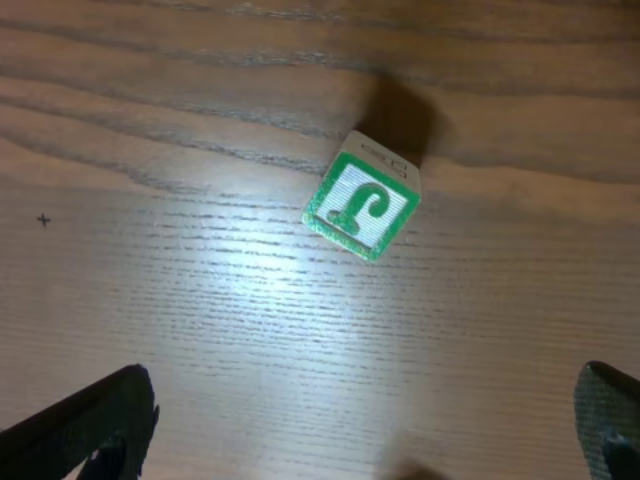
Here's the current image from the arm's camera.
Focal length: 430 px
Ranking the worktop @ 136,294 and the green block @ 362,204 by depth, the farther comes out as the worktop.
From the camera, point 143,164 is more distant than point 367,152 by four centimetres.
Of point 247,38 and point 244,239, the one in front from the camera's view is point 247,38.
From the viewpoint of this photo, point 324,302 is nineteen centimetres away.
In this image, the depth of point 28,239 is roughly twenty-one centimetres.
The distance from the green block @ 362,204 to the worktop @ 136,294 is thirteen centimetres.
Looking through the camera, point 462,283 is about eighteen centimetres away.
